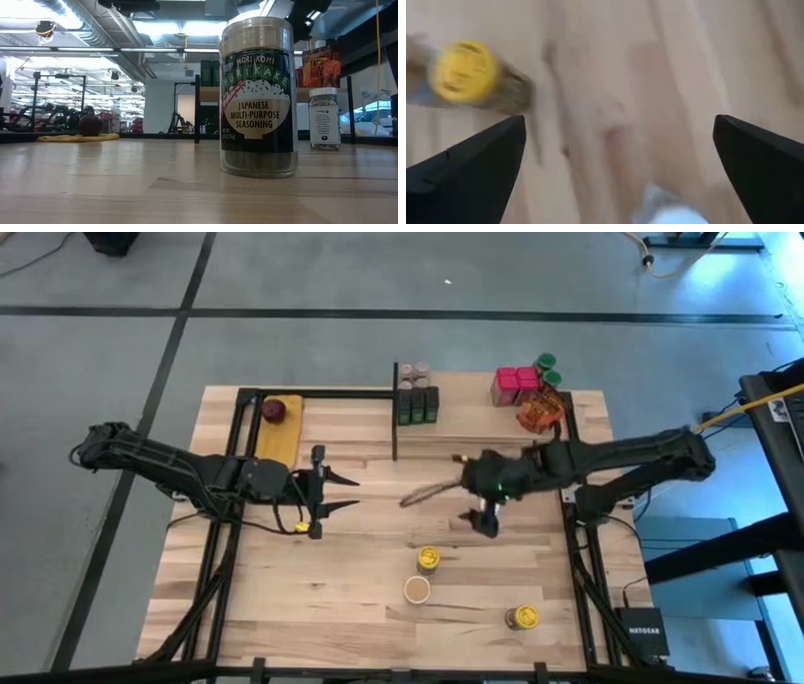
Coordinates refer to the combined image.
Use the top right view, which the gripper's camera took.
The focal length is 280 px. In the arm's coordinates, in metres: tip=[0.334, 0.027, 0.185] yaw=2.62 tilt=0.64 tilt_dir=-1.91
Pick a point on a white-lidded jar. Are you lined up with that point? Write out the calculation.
White-lidded jar: at (666, 218)
Spot straight below the gripper: (631, 150)
Error right in the image ≈ 0.023 m
Error up in the image ≈ -0.047 m
Image right, in the arm's axes = (cos(yaw), sin(yaw)) = (cos(2.62), sin(2.62)) = (-0.867, 0.498)
Image up, in the arm's axes = (-sin(yaw), cos(yaw)) = (-0.498, -0.867)
Move = error right × image right + error up × image up = 0.023 × (-0.867, 0.498) + (-0.047) × (-0.498, -0.867) = (0.003, 0.052) m
Goal = tip + move = (0.334, 0.027) + (0.003, 0.052) = (0.337, 0.079) m
Length of the move = √(0.003² + 0.052²) = 0.052 m
Lined up (within 0.02 m)? 0.052 ≥ 0.02, so no
